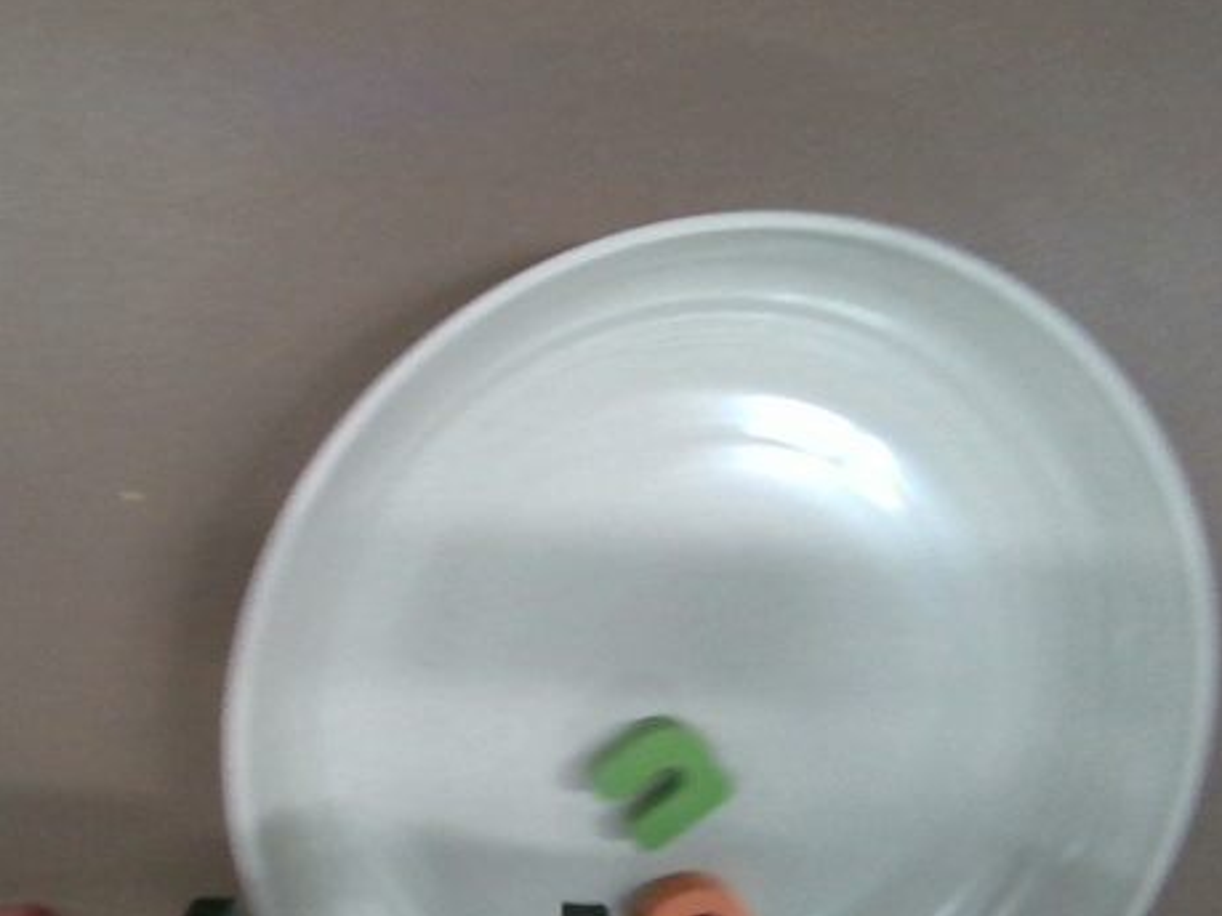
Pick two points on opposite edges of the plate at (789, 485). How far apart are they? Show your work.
True size ≈ 19.5 cm
Edges: (224, 747), (1212, 603)
Apparent size = sqrt((1212 - 224)^2 + (747 - 603)^2) = 998 px
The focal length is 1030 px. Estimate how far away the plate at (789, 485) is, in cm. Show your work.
Depth = focal length * true size / apparent size = 1030 * 19.5 / 998 = 20.1 cm
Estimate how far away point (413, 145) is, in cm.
19.6
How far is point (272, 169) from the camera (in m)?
0.194
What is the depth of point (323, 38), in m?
0.191
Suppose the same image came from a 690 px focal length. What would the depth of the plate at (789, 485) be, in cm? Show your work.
Depth = focal length * true size / apparent size = 690 * 19.5 / 998 = 13.5 cm
